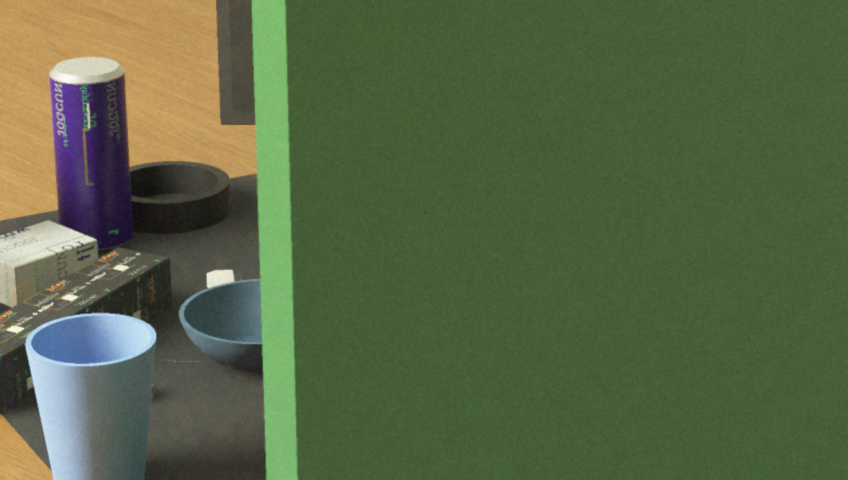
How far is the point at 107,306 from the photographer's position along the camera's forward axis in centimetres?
149.7

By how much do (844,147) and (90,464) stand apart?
477mm

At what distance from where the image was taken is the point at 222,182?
1727 millimetres

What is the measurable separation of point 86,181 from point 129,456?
378 mm

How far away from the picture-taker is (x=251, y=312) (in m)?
1.521

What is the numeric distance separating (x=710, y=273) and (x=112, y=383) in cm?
39.4

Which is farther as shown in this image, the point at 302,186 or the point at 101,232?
the point at 101,232

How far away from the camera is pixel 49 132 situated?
191.2 centimetres

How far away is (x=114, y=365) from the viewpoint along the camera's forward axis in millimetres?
1268

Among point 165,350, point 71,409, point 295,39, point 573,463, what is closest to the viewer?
point 295,39

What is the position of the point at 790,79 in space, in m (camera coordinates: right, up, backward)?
(0.163, 0.072, -1.024)

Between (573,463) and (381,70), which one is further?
(573,463)

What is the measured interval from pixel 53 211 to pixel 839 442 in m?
0.788

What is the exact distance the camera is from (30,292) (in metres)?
1.566

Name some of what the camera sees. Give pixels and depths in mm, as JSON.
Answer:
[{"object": "can", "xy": [92, 150], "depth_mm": 1626}]

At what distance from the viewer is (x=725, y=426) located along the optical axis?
41.90 inches

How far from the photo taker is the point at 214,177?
5.731 feet

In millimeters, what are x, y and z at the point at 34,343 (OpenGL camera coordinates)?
(-221, -59, -1302)
